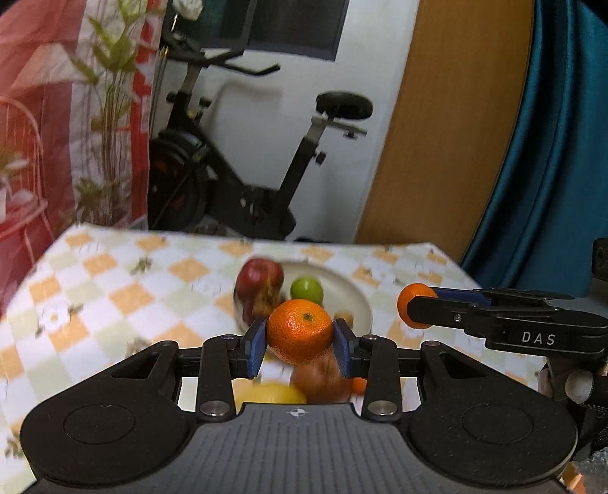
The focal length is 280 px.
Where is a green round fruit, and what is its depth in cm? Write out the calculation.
Position in the image: (307, 289)
Opposite edges: (290, 285), (323, 292)
Size in pixels = √((323 - 290)² + (292 - 285)²) = 34 px
Actual size ≈ 4.1 cm
Depth = focal length · actual size / size in pixels = 280 · 4.1 / 34 = 33.8 cm
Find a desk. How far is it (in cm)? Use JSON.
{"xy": [114, 273], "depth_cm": 34.6}
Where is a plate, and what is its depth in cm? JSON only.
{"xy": [353, 300], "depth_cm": 39.2}
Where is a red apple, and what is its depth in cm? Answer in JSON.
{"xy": [260, 275], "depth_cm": 33.5}
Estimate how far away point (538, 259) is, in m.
0.444
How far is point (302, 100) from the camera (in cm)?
107.9
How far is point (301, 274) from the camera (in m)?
0.423
